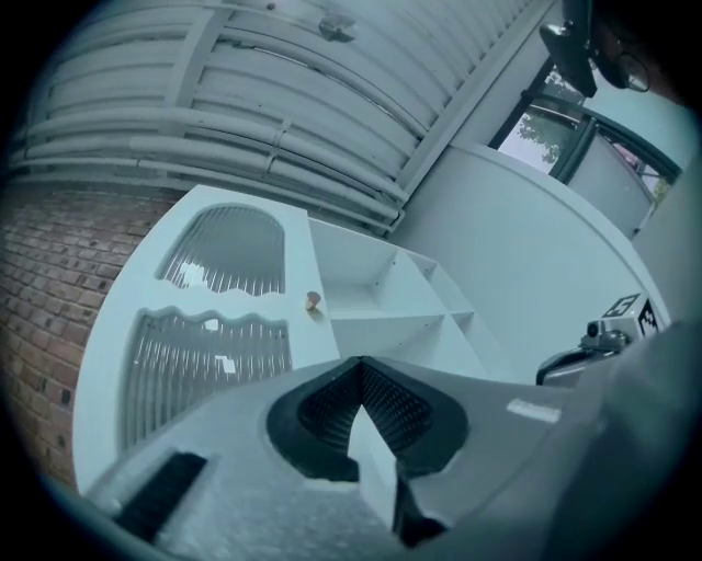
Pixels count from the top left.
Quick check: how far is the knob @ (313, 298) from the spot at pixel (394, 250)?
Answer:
The Euclidean distance from the knob @ (313, 298) to the spot at pixel (394, 250) measures 51.0 cm.
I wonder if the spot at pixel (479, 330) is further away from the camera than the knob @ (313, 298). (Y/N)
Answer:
Y
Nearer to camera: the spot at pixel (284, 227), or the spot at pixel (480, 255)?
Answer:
Of the spot at pixel (284, 227) and the spot at pixel (480, 255), the shallower in depth is the spot at pixel (284, 227).
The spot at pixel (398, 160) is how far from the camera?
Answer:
The spot at pixel (398, 160) sits 130.6 cm from the camera.
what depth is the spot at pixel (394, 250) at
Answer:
The estimated depth of the spot at pixel (394, 250) from the camera is 66.4 cm.
